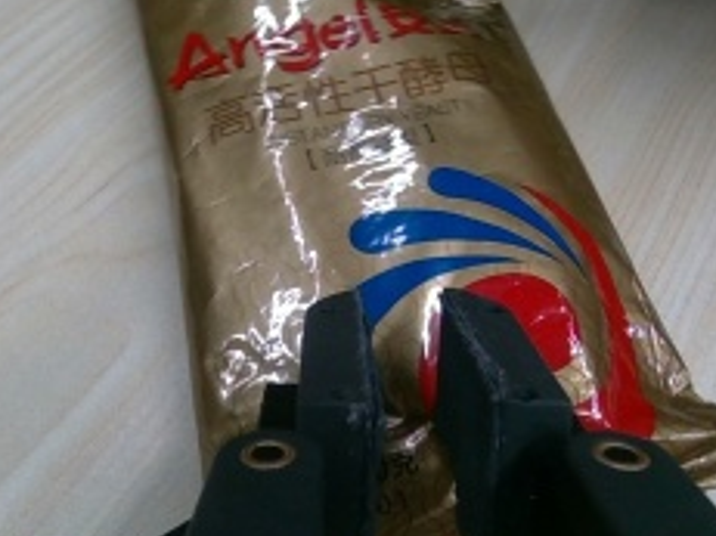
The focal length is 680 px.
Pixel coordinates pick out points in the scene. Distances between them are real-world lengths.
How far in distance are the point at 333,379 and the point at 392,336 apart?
25 mm

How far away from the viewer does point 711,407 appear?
10.6 centimetres

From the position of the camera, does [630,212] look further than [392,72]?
Yes

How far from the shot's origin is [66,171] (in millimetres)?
153

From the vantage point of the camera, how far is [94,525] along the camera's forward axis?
11.7 cm

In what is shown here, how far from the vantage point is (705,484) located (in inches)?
3.90

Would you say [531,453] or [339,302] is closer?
[531,453]

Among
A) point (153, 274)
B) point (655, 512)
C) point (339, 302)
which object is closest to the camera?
point (655, 512)

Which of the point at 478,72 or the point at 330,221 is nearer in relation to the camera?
the point at 330,221

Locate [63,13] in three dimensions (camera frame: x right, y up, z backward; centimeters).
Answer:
(-7.7, 6.6, -17.7)

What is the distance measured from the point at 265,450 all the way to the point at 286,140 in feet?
0.20

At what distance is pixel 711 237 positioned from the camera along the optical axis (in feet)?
0.51

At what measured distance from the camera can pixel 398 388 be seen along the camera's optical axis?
0.311ft

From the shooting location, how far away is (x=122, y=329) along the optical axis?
135 millimetres

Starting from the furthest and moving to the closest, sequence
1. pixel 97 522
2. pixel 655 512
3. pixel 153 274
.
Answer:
pixel 153 274 > pixel 97 522 > pixel 655 512

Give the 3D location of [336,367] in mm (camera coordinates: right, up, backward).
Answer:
(-3, -11, -77)

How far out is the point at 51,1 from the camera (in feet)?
0.58

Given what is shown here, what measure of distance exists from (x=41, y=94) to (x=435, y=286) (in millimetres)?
117

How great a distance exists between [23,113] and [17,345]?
0.198 ft

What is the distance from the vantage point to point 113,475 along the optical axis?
12.1cm

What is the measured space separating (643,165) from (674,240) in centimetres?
2.1

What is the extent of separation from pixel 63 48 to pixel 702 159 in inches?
6.30

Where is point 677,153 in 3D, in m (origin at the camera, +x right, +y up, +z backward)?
(0.077, 0.027, -0.166)
